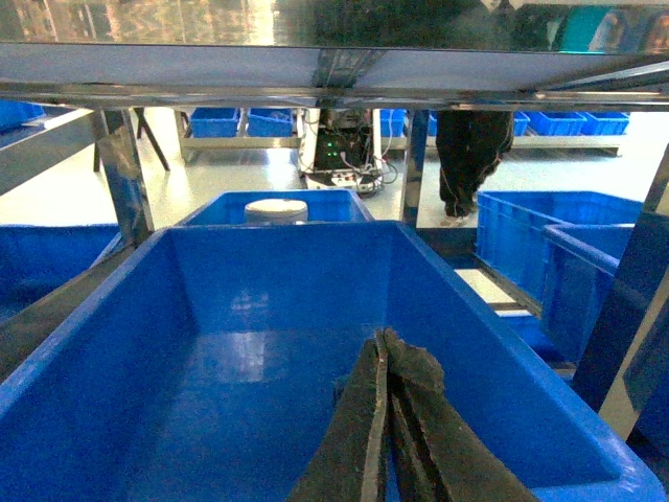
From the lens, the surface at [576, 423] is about 232 millimetres away.
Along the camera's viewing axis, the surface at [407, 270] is 550 millimetres out.
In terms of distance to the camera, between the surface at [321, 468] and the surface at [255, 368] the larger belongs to the surface at [255, 368].
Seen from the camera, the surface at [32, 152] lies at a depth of 641 millimetres.
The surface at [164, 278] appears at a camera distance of 541 millimetres.
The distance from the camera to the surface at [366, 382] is 83 millimetres.
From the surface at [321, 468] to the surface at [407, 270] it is 494 millimetres.
